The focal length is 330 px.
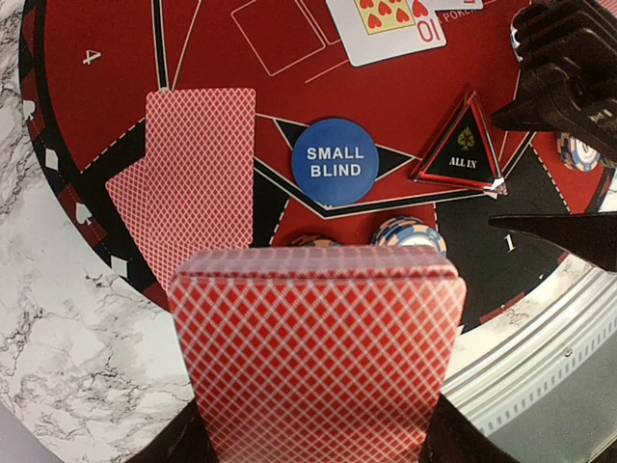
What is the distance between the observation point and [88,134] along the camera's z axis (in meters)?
0.157

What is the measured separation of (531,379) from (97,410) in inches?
16.46

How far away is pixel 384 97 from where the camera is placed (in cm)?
17.0

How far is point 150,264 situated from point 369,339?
0.164 metres

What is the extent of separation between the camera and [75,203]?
0.168 meters

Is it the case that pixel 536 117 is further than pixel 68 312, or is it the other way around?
pixel 68 312

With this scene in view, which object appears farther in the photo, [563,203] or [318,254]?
[563,203]

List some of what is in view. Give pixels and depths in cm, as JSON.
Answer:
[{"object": "deck", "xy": [313, 338], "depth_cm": 6.5}]

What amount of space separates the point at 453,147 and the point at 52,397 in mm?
392

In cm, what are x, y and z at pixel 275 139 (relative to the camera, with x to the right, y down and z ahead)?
(-2.1, -5.4, 17.1)

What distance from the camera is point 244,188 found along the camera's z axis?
177mm

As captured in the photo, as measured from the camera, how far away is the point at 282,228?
18.6 centimetres

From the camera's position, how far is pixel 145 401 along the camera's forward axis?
0.719 ft

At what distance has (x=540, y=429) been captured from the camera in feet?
0.977

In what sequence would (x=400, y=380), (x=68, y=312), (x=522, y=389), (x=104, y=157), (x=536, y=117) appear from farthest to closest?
1. (x=522, y=389)
2. (x=68, y=312)
3. (x=104, y=157)
4. (x=536, y=117)
5. (x=400, y=380)

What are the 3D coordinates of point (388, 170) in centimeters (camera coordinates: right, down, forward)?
(4.2, -3.9, 18.2)

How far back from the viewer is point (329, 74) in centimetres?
16.3

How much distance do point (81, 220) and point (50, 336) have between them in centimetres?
11.3
